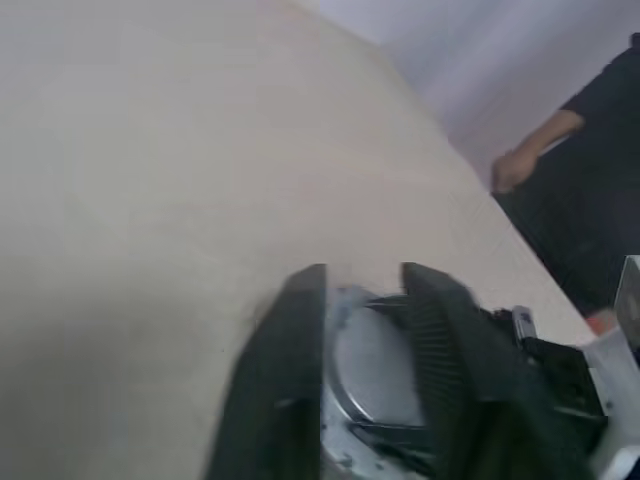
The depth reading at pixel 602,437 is 13.6 cm.
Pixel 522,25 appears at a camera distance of 86.2 cm.
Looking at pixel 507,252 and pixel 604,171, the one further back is pixel 604,171.
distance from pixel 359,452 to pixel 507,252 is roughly 50.6 cm
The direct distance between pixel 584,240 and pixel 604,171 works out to 16.6 cm.
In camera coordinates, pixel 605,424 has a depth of 13.5 cm.
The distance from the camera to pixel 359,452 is 15.6 cm.
